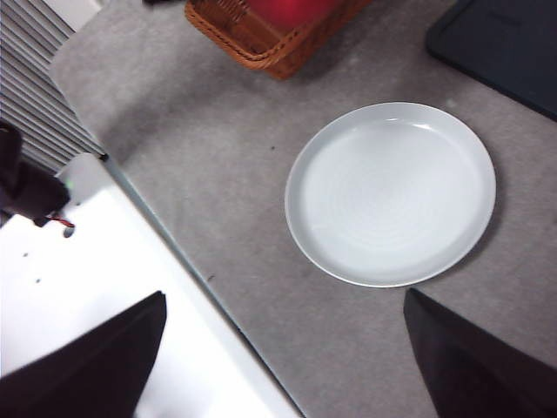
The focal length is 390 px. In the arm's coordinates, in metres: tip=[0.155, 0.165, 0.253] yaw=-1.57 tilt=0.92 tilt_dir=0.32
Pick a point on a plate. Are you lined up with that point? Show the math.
Plate: at (389, 199)
Where the gripper would land, going straight down: (392, 373)
Gap right in the image: about 0.016 m
Gap up in the image: about 0.148 m
Image right, in the arm's axes = (cos(yaw), sin(yaw)) = (cos(-1.57), sin(-1.57)) = (0.001, -1.000)
Image up, in the arm's axes = (-sin(yaw), cos(yaw)) = (1.000, 0.001)
Move = gap right * image right + gap up * image up = 0.016 * (0.001, -1.000) + 0.148 * (1.000, 0.001) = (0.148, -0.016) m
New position = tip + move = (0.155, 0.165) + (0.148, -0.016) = (0.303, 0.149) m
Length of the move = sqrt(0.148^2 + (-0.016)^2) = 0.149 m
Lined up (within 0.02 m)? 0.149 >= 0.02, so no
